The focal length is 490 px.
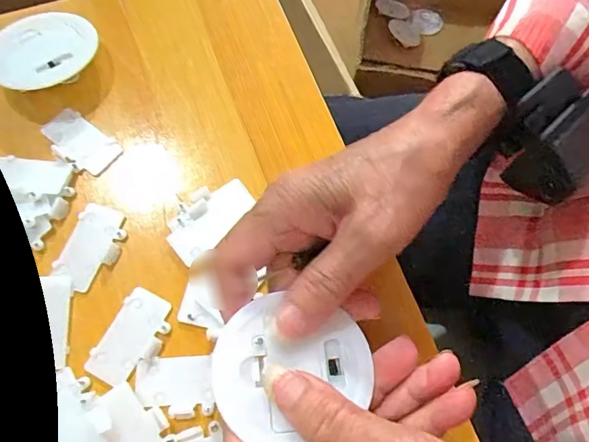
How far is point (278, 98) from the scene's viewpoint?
1.033ft

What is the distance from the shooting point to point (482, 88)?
0.220 meters

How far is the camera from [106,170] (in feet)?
0.952

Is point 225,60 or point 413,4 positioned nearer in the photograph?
point 225,60

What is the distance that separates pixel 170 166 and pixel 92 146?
48mm

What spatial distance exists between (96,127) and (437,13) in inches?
32.50

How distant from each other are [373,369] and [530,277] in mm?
115

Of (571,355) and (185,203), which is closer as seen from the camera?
(571,355)

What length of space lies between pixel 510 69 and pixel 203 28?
20.2cm

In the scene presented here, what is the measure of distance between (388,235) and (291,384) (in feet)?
0.236

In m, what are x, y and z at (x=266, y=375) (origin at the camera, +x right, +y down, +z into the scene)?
(-0.011, 0.063, 0.201)

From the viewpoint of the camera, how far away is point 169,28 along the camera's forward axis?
32.8cm

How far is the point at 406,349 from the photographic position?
0.216 meters

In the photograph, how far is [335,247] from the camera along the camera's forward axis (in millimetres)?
209

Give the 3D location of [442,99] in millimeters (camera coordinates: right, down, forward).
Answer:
(68, -56, 224)

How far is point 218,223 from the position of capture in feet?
0.900

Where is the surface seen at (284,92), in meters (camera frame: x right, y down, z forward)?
(-0.006, -0.082, 0.315)

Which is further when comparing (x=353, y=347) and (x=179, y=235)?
(x=179, y=235)

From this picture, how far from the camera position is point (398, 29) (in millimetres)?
911

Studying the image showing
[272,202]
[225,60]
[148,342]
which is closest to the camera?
[272,202]

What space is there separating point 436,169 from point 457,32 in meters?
0.854

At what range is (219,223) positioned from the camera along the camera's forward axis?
0.274 metres

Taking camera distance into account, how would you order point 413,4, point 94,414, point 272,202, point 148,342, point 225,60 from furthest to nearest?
point 413,4 > point 225,60 > point 148,342 > point 94,414 > point 272,202
